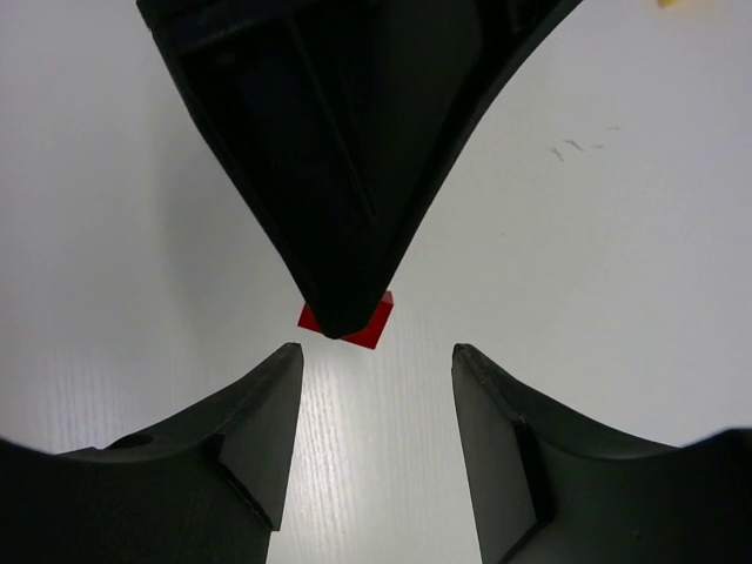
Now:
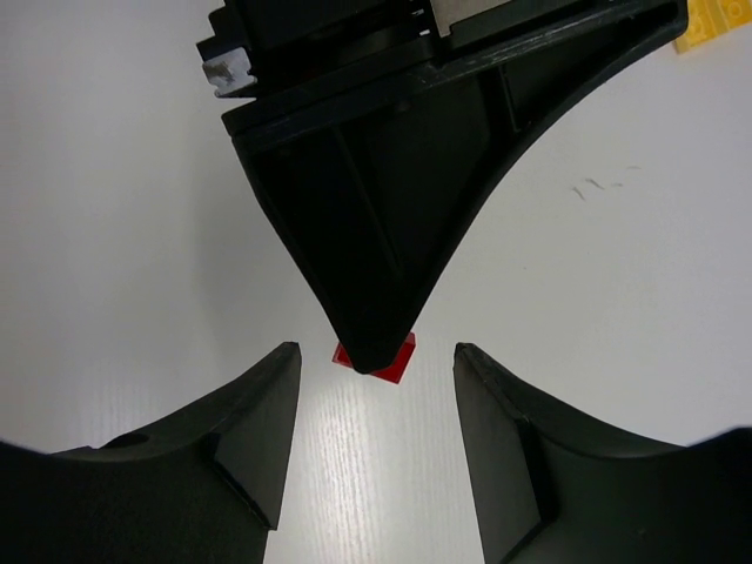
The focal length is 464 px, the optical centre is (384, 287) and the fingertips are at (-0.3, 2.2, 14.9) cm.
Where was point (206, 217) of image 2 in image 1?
[167, 181]
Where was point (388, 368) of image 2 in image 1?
[362, 331]
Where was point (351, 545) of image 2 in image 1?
[326, 524]
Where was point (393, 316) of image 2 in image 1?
[366, 271]
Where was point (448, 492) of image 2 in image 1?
[425, 467]
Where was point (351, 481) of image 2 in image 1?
[324, 458]
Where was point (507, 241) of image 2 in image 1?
[484, 205]
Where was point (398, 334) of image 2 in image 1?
[373, 291]
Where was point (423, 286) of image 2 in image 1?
[401, 235]
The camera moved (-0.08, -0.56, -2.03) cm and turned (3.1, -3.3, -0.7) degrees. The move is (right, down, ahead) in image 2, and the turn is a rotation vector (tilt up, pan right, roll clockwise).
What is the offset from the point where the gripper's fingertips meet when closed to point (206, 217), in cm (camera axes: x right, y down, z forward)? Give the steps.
Same point in image 1: (167, 181)
Lens distortion: too large to triangulate
Depth ~ 32.4 cm
Right of the camera = (x - centre x) * depth / focal length = (206 - 384) * 32.4 / 464 = -12.4 cm
Down from the camera = (y - centre y) * depth / focal length = (217 - 287) * 32.4 / 464 = -4.9 cm
From the fingertips = (right, down, depth) - fingertips = (-12.4, -4.9, 32.4) - (-0.3, 2.2, 14.9) = (-12.1, -7.1, 17.5) cm
Is that point where the fingertips would close? no
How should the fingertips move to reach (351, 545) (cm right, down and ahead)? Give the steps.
Same point in image 1: (326, 524)
Lens distortion: small
Without the rotation = (326, 524) rotated by (-3.1, 3.3, 0.7) degrees = (349, 554)
Disparity in y = 554 - 545 = 9 px, too small to triangulate
Depth ~ 33.1 cm
Right of the camera ~ -2.4 cm
Down from the camera ~ 18.6 cm
From the fingertips = (right, down, depth) - fingertips = (-2.4, 18.6, 33.1) - (-0.3, 2.2, 14.9) = (-2.1, 16.4, 18.2) cm
Is that point where the fingertips would close? no
